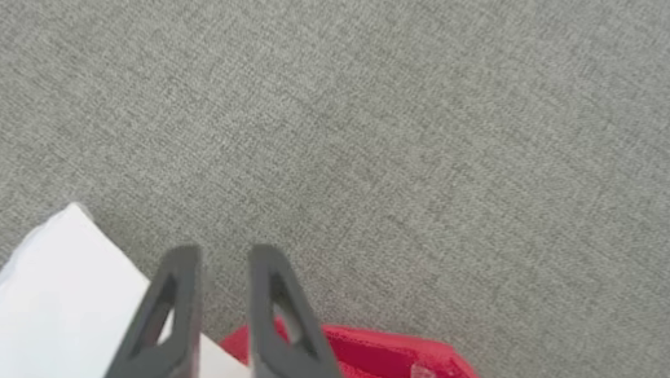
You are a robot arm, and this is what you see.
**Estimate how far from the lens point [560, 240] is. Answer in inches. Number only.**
7.0

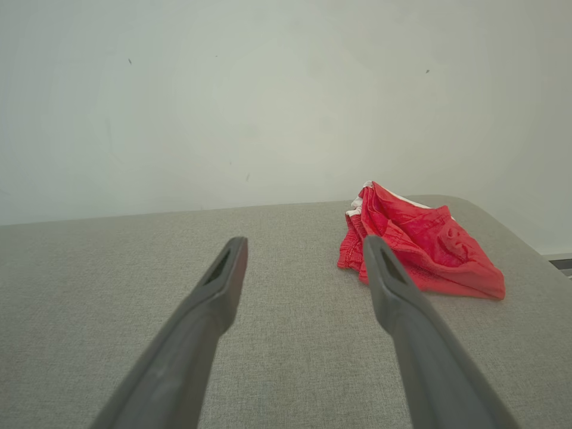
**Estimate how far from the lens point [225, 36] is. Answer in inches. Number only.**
20.4

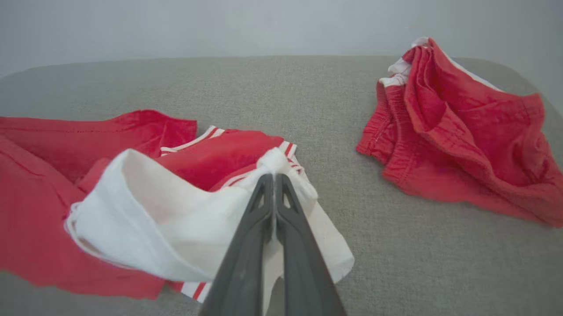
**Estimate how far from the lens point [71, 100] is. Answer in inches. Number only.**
11.9

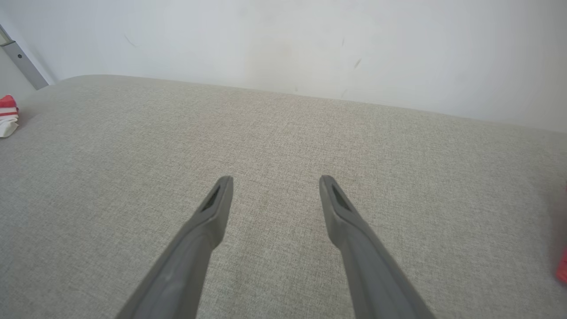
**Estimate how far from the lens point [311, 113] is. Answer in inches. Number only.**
10.5

